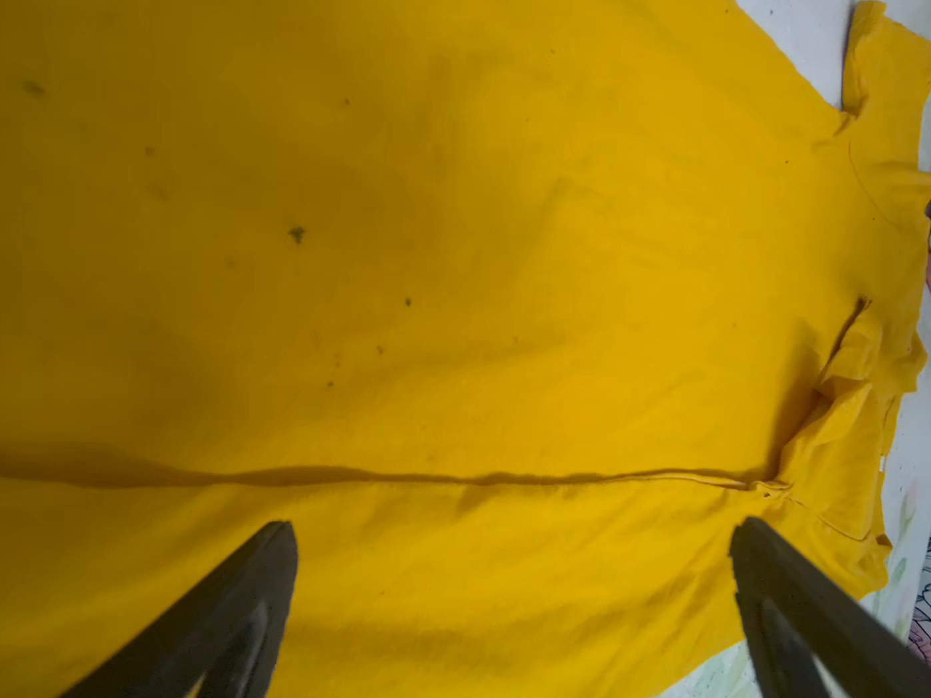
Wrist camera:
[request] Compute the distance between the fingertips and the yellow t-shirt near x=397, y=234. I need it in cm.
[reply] 8.9 centimetres
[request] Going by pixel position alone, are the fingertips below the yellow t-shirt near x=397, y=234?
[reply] yes
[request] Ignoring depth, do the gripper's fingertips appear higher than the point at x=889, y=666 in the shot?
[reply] yes
